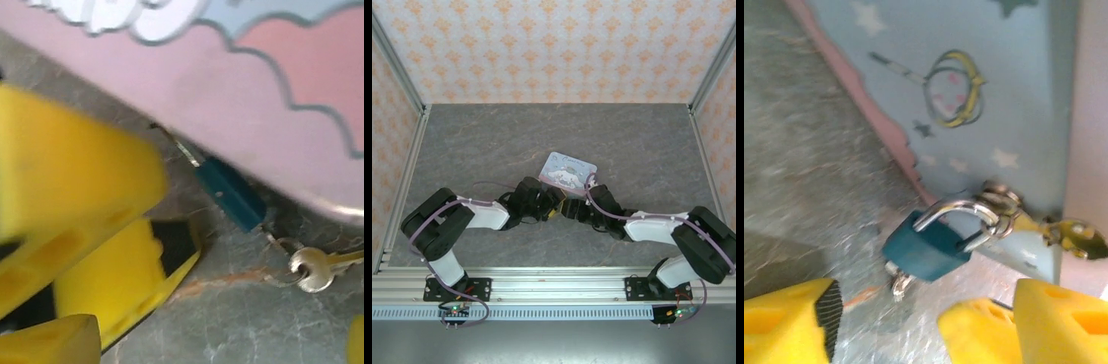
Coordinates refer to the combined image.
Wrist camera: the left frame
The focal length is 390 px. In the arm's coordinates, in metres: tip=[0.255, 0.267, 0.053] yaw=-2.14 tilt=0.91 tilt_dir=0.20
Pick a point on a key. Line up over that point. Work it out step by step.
Key: pixel (325, 265)
Spot straight below the gripper: (306, 312)
Error right in the picture ≈ 0.011 m
Error up in the picture ≈ 0.015 m
Picture right, in the arm's axes = (cos(yaw), sin(yaw)) = (cos(-2.14), sin(-2.14)) = (-0.539, -0.842)
Picture up, in the arm's axes = (-sin(yaw), cos(yaw)) = (0.842, -0.539)
Move = error right * picture right + error up * picture up = 0.011 * (-0.539, -0.842) + 0.015 * (0.842, -0.539) = (0.007, -0.017) m
New position = tip + move = (0.255, 0.267) + (0.007, -0.017) = (0.262, 0.250) m
Distance to move = sqrt(0.007^2 + (-0.017)^2) = 0.018 m
Lined up before moving (within 0.02 m)? 0.018 < 0.02, so yes
